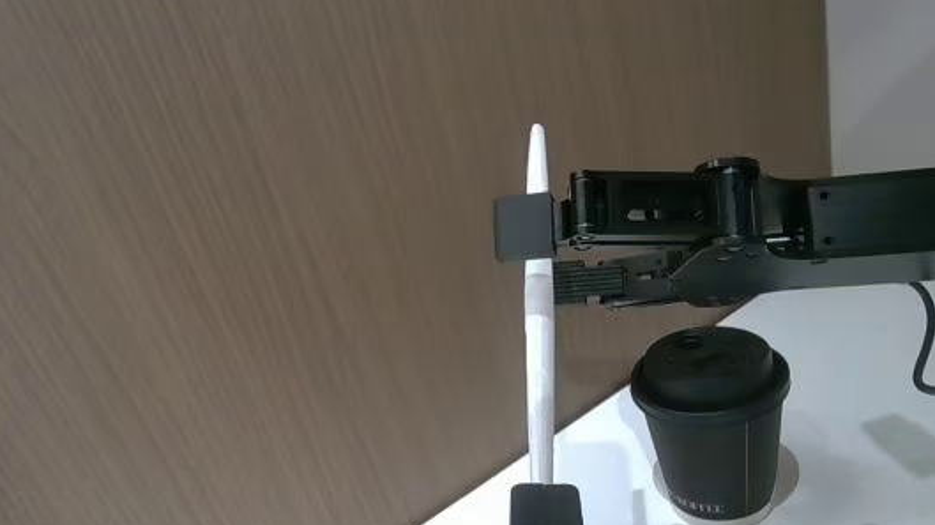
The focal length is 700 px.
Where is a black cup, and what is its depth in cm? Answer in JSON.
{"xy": [709, 386], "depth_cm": 37.4}
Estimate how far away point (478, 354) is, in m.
0.497
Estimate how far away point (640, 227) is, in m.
0.188
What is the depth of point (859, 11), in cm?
66.0
